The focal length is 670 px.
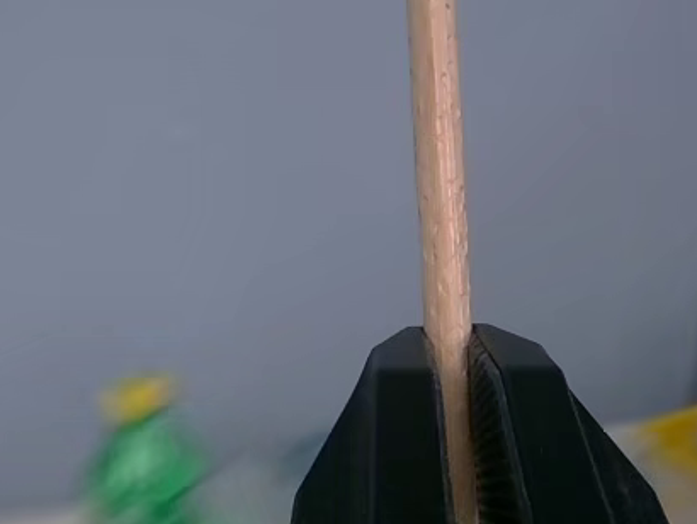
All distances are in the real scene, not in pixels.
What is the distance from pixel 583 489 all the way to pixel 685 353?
0.873 metres

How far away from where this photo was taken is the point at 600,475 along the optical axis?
0.213ft

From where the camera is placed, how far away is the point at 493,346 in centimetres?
8.4

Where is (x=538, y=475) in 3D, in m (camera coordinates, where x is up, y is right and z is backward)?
(-0.021, 0.018, -0.064)

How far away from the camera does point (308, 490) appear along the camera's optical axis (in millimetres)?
66

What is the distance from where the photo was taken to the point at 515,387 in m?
0.073

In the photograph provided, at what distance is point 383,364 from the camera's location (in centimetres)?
7.8

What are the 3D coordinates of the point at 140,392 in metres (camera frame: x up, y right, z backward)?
(-0.076, -0.121, -0.395)

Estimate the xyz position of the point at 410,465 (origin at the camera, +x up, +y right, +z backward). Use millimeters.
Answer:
(-20, 6, -64)

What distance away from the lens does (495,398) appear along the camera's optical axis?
0.073 m

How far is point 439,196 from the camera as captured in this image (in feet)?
0.314

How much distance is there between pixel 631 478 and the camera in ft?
0.216

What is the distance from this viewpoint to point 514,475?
0.065 meters
